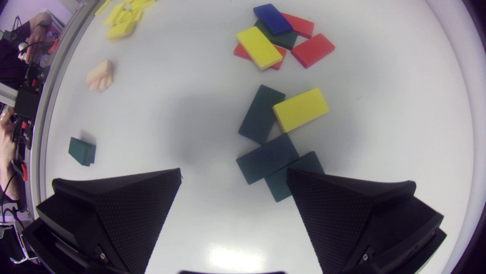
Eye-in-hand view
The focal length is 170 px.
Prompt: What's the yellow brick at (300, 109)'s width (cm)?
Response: 2.1 cm

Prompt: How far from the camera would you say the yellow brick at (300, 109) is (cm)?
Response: 12.2 cm

